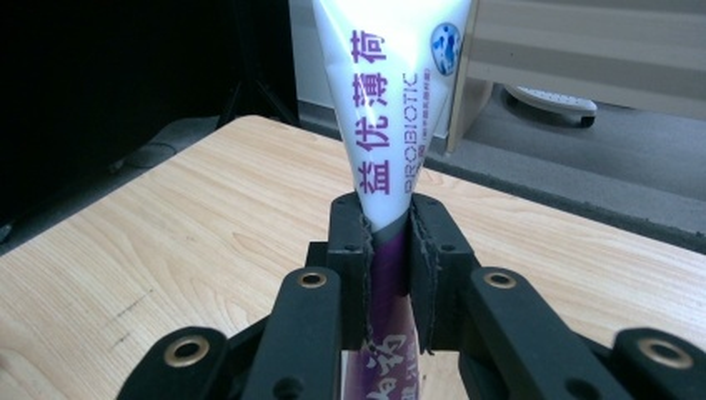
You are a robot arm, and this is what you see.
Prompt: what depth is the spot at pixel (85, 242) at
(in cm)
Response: 33.1 cm.

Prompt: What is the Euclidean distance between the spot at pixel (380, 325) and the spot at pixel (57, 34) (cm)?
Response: 146.6 cm.

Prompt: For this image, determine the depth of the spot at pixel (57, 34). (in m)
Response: 1.105 m.

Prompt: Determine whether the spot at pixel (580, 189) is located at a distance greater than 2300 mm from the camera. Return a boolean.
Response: False

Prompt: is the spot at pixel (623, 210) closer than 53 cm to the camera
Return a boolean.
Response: False

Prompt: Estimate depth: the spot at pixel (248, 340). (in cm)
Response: 6.6 cm.

